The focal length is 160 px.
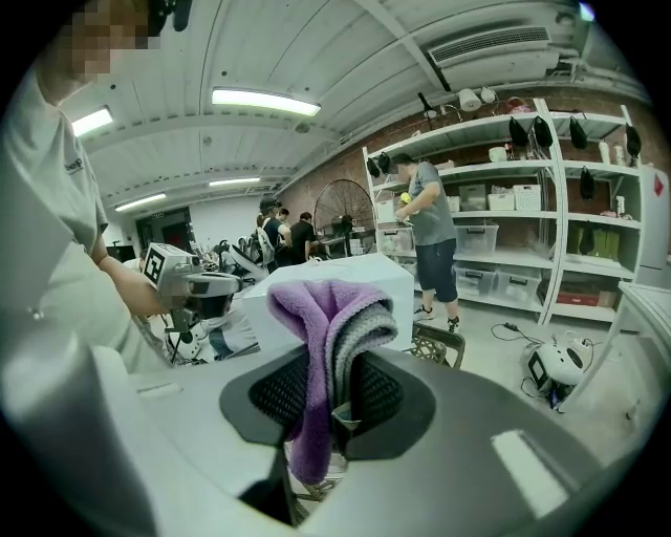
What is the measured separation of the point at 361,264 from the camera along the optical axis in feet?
1.703

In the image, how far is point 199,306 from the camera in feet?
0.723

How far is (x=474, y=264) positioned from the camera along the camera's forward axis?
1.227m

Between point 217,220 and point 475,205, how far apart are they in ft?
18.614

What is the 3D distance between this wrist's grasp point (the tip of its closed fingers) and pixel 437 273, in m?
1.259

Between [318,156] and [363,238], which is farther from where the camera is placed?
[318,156]

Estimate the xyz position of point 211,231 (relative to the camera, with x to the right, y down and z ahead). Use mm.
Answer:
(-3660, -994, 4034)

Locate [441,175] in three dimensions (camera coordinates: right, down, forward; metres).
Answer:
(1.037, -0.844, 1.217)

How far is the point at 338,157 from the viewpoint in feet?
9.062

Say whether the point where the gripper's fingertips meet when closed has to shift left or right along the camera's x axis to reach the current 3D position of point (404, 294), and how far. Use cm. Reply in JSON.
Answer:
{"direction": "right", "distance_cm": 17.8}

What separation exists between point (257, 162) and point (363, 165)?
2369mm

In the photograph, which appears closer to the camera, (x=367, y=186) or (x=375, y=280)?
(x=375, y=280)

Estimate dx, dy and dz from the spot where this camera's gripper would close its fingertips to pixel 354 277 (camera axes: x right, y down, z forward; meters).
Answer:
(0.063, -0.019, 0.296)

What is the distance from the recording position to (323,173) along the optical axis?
10.450ft

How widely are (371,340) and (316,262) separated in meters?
0.523

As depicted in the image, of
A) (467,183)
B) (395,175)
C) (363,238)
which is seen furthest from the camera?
(363,238)

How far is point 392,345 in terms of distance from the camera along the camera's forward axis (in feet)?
1.310

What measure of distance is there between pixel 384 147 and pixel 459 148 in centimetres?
109.8

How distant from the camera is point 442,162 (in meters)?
1.526

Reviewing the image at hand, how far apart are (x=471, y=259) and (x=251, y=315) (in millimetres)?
1708

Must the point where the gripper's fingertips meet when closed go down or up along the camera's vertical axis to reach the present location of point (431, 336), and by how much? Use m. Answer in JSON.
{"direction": "down", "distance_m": 0.187}

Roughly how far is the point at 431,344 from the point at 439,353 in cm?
5.0

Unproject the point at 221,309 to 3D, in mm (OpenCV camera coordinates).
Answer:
(-196, 81, 240)

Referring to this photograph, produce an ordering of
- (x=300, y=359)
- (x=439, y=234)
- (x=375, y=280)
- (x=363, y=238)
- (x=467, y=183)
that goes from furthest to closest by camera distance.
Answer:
1. (x=363, y=238)
2. (x=467, y=183)
3. (x=439, y=234)
4. (x=375, y=280)
5. (x=300, y=359)

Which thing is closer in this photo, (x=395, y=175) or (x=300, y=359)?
(x=300, y=359)

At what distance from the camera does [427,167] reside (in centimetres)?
91.2

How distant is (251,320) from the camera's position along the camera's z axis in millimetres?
390
